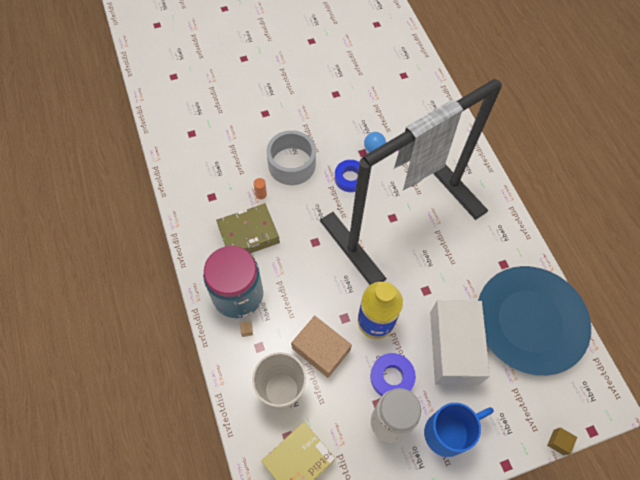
Prompt: Is the ball at column 374, row 141 farther from the camera than the surface at column 450, row 130? Yes or no?
Response: Yes.

Prompt: closest to cam between the bottle at column 379, row 310 and the surface at column 76, row 465?
Response: bottle at column 379, row 310

Prompt: What's the spatial distance between the box at column 459, row 343 and the ball at column 374, row 141 in centimeters? A rough figure will do. Digits only.
Response: 41

